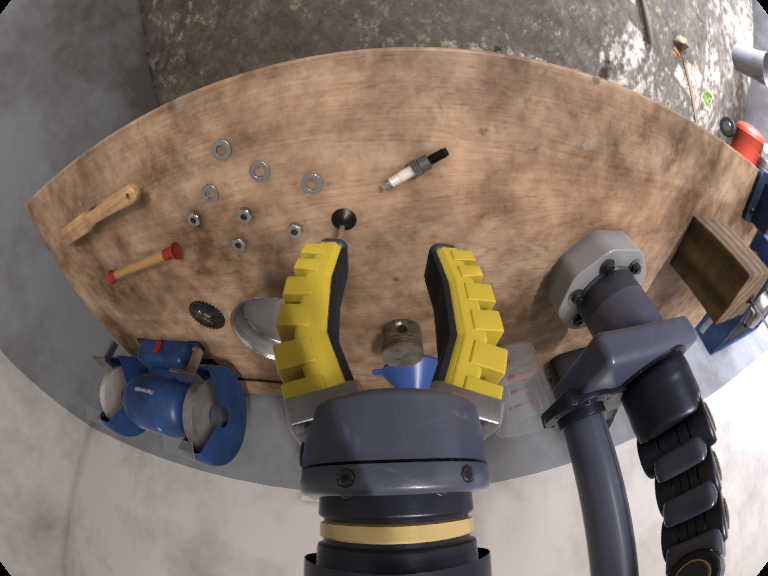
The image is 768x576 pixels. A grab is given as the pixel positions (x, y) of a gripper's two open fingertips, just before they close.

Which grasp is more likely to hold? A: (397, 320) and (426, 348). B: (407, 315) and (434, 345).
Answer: A

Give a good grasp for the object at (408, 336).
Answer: [[374, 340], [428, 337]]

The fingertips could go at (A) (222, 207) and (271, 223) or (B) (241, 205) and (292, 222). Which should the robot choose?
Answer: A

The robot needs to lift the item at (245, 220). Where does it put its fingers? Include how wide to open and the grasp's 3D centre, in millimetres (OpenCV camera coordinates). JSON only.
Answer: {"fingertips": [[232, 203], [260, 224]], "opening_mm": 41, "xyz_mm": [-155, -84, 289]}

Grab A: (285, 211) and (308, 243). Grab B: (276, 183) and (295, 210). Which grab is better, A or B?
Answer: A

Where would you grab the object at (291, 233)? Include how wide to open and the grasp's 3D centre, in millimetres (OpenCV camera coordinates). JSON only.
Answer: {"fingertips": [[286, 212], [303, 243]], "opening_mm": 44, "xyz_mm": [-100, -67, 305]}

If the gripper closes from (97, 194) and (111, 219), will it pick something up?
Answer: Yes

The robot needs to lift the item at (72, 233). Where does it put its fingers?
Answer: [[92, 195], [108, 223]]

